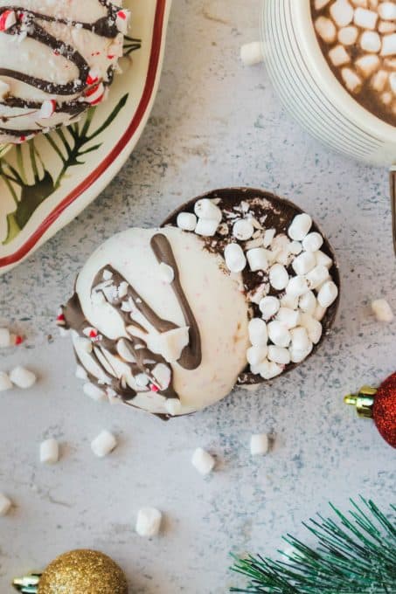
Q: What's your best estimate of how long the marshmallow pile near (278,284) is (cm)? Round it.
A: 6 centimeters
